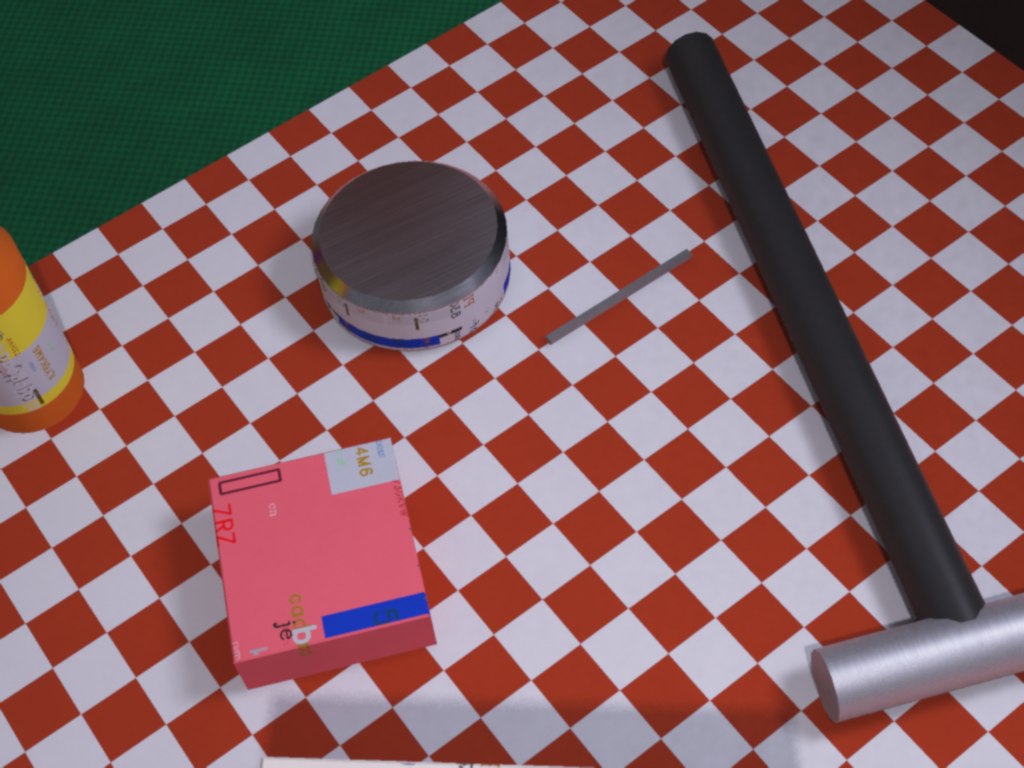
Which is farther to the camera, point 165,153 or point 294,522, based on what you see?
point 165,153

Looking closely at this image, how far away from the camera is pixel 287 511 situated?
56.0 centimetres

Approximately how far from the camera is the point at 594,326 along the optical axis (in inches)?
24.96

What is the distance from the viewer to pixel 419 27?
2.034 m

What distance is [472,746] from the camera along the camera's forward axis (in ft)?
1.748

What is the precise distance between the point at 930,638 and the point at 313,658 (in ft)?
0.735

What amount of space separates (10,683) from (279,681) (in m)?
0.104

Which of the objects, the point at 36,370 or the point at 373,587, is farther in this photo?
the point at 36,370

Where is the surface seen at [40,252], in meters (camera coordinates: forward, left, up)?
(1.845, 0.598, 0.167)

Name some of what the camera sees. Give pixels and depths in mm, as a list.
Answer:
- hammer [861,429]: 570 mm
- can [412,255]: 616 mm

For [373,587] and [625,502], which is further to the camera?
[625,502]

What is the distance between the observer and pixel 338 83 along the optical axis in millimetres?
1982

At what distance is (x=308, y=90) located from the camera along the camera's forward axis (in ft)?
6.489

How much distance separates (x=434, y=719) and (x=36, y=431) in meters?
0.218

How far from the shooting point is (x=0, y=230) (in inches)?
21.92

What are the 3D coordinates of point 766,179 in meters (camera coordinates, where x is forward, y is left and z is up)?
(0.641, -0.112, 0.090)

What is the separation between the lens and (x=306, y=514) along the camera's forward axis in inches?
22.00
